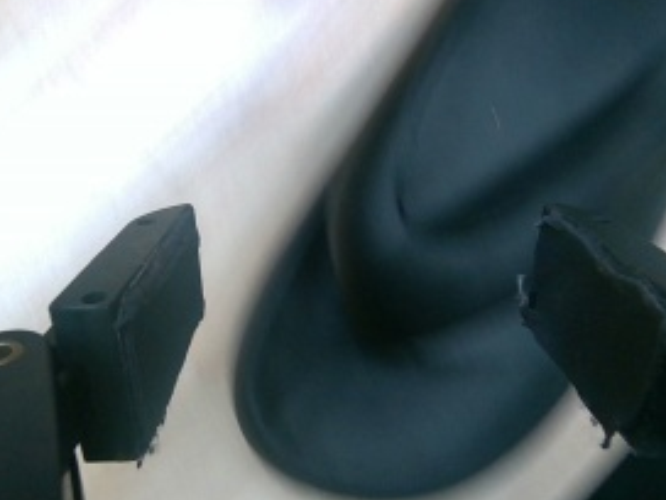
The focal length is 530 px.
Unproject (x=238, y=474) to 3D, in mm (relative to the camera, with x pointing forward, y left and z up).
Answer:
(190, 34, -81)

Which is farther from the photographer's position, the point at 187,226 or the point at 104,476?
the point at 104,476

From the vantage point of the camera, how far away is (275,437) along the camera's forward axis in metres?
0.191

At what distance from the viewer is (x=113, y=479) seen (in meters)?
0.187

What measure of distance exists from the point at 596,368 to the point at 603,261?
18 mm

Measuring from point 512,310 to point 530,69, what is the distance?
0.305 feet

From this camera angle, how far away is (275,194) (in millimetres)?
199

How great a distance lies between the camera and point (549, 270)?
102mm

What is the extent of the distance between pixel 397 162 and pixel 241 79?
0.067m

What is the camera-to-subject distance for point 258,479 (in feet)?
0.624

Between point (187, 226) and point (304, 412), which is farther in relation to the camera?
point (304, 412)

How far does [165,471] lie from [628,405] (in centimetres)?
16.1

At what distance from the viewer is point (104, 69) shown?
199 millimetres

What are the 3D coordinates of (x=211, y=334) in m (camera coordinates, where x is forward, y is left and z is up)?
(0.193, 0.044, -0.031)

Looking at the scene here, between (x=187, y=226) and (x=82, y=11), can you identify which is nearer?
(x=187, y=226)

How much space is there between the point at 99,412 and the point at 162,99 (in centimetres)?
14.9

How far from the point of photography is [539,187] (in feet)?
0.674

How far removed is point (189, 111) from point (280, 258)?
2.57 inches

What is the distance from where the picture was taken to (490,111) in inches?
8.01

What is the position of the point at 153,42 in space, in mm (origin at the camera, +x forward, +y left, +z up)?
(201, 68, 79)

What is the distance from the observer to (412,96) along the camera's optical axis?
7.97 inches
